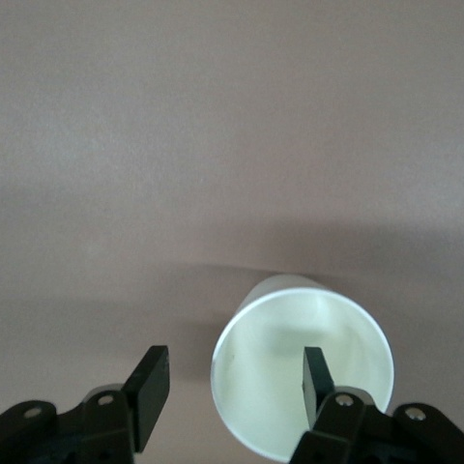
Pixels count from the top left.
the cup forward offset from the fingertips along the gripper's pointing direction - 7.3 centimeters.
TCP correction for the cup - 3.0 centimeters right and 0.7 centimeters up.
